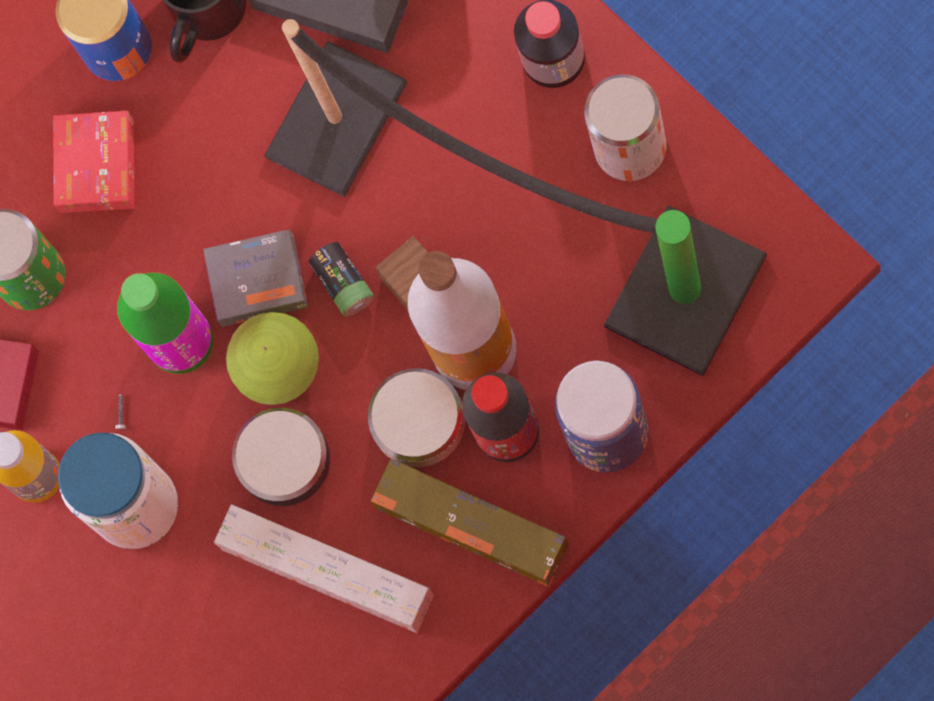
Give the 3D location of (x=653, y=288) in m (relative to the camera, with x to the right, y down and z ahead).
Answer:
(0.168, -0.056, 3.185)

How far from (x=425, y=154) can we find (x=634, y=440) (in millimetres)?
356

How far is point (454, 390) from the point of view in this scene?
3167 mm

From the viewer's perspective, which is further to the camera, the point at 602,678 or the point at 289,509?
the point at 602,678

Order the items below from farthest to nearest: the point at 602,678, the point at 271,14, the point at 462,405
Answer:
the point at 602,678
the point at 271,14
the point at 462,405

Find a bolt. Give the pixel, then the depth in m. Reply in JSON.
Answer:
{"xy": [121, 414], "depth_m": 3.222}

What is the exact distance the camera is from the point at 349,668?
10.347 feet

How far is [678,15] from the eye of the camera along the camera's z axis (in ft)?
13.180

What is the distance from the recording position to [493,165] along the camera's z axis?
3099 mm

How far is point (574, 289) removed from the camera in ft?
10.527

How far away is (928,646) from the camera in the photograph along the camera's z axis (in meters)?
3.829

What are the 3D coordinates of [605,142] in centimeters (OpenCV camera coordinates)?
(12.2, -18.2, 311.3)

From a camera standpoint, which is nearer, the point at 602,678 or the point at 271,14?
the point at 271,14

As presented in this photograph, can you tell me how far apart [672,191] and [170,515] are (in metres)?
0.541

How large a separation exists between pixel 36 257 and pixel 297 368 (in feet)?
0.829

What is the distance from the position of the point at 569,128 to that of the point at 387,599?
469 millimetres

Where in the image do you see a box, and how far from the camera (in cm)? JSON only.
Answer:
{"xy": [470, 523], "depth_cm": 313.0}

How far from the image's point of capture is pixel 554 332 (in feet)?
10.504

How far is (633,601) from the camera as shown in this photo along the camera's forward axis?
387.4 cm
